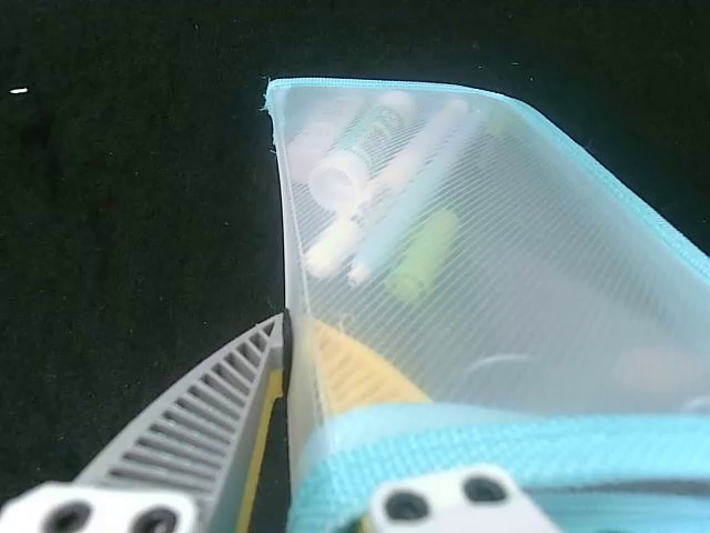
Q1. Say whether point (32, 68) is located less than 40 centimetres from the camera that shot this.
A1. Yes

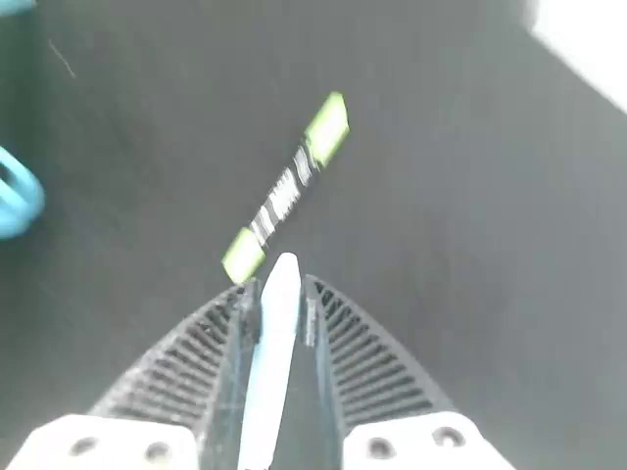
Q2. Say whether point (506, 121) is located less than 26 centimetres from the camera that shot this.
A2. No

